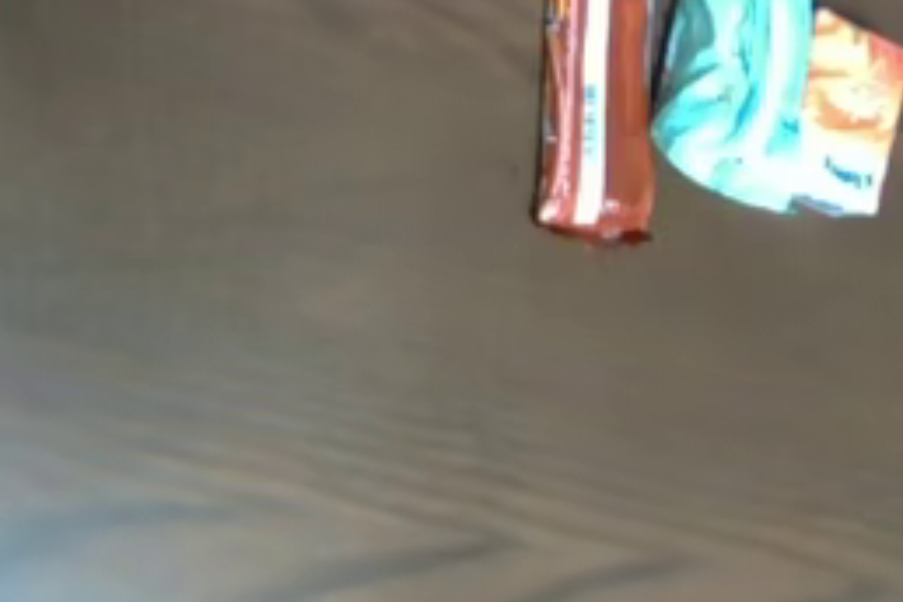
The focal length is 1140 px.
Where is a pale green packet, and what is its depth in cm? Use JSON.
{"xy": [736, 61], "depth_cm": 44.8}
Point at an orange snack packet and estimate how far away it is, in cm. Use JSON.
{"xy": [596, 155], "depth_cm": 44.6}
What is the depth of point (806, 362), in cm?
49.7
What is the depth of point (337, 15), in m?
0.426
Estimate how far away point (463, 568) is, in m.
0.446
